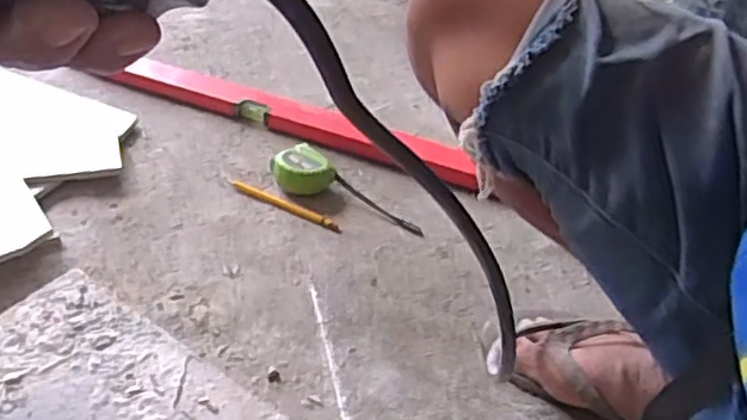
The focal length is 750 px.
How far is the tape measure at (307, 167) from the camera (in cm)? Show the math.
Opposite edges: (270, 170), (336, 170)
True span ≈ 7.6 cm
Span in the image = 336 − 270 = 66 px
Distance = focal length × true span ÷ span in the image = 750 × 7.6 ÷ 66 = 86.4 cm
